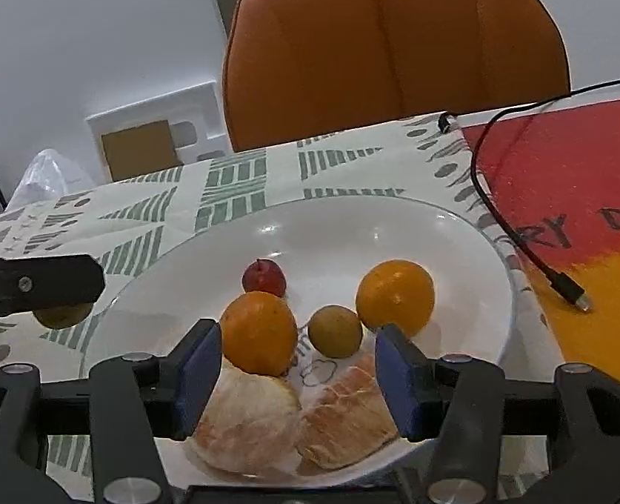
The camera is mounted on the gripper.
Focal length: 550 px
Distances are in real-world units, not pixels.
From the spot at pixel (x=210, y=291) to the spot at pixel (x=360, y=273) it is 3.4 inches.
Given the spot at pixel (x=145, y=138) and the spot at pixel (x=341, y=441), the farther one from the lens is the spot at pixel (x=145, y=138).
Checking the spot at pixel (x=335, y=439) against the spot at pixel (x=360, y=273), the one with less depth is the spot at pixel (x=335, y=439).
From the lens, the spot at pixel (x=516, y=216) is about 13.4 inches away.
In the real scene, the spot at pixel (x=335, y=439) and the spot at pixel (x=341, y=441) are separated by 0.1 inches, point to point.
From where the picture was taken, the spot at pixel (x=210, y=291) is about 12.3 inches away.
